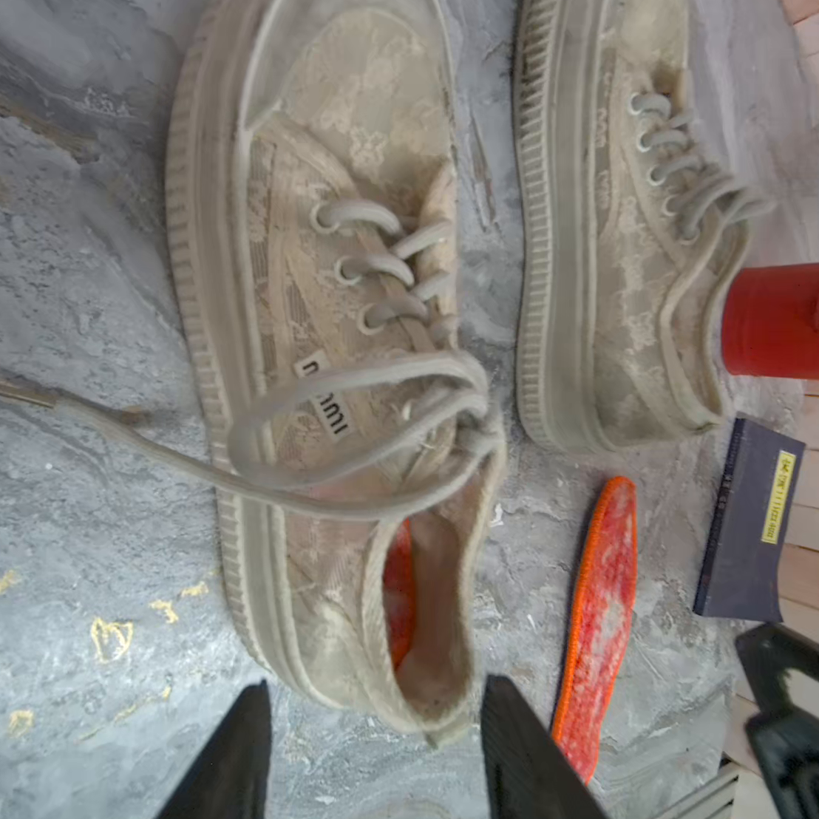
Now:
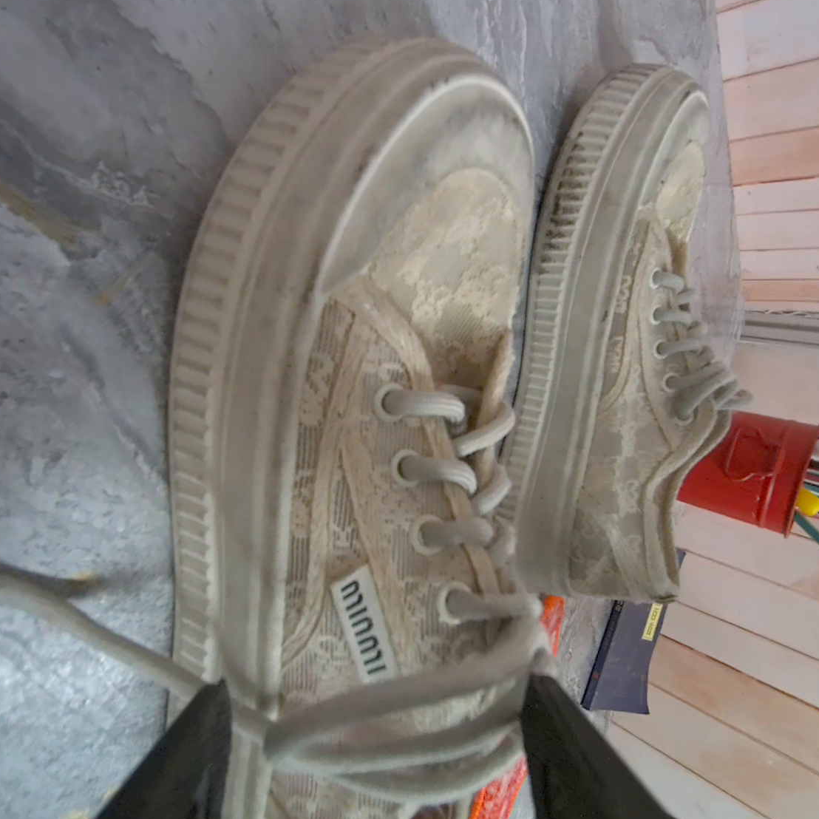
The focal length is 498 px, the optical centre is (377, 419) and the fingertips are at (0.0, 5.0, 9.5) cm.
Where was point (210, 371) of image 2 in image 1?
[187, 225]
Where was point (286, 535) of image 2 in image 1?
[256, 335]
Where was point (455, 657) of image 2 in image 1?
[399, 404]
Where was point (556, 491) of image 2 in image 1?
[572, 342]
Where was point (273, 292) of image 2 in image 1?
[211, 142]
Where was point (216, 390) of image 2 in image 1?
[193, 237]
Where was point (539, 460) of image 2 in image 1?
[554, 318]
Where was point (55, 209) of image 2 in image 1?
[62, 127]
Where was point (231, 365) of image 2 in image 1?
[197, 212]
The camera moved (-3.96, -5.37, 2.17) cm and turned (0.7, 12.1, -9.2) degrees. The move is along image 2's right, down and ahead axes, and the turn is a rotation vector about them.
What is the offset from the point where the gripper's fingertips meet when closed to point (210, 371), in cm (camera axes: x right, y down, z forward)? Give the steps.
Match in image 1: (187, 225)
Lens distortion: small
Corrected for the turn = (187, 225) rotated by (-0.7, -12.1, 9.2) degrees = (94, 172)
Parallax in y = 172 − 371 = -199 px
Pixels from centre = 172 − 419 = -247 px
Depth = (focal length × move down − pixels from centre × move ahead) ÷ parallax = (498 × (-5.37) − (-247) × 2.17) ÷ (-199) = (-2674.26 − (-535.99)) ÷ (-199) = -2138.27 ÷ (-199) = 10.7 cm
Right of the camera = (x − centre x) × depth ÷ focal length = (210 − 377) × 10.7 ÷ 498 = -3.6 cm
Down from the camera = (y − centre y) × depth ÷ focal length = (371 − 419) × 10.7 ÷ 498 = -1.0 cm
Offset = (right, down, depth) − fingertips = (-3.6, -1.0, 10.7) − (0.0, 5.0, 9.5) = (-3.6, -6.0, 1.2) cm
Between the fingers? no
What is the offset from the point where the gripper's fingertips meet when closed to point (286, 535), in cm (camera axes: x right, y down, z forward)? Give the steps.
Match in image 1: (256, 335)
Lens distortion: small
Corrected for the turn = (256, 335) rotated by (-0.7, -12.1, 9.2) degrees = (154, 307)
Parallax in y = 307 − 535 = -228 px
Pixels from centre = 307 − 419 = -112 px
Depth = (focal length × move down − pixels from centre × move ahead) ÷ parallax = (498 × (-5.37) − (-112) × 2.17) ÷ (-228) = (-2674.26 − (-243.04)) ÷ (-228) = -2431.22 ÷ (-228) = 10.7 cm
Right of the camera ≈ -2.0 cm
Down from the camera ≈ 2.3 cm
Offset = (right, down, depth) − fingertips = (-2.0, 2.3, 10.7) − (0.0, 5.0, 9.5) = (-2.0, -2.7, 1.2) cm
Between the fingers? no
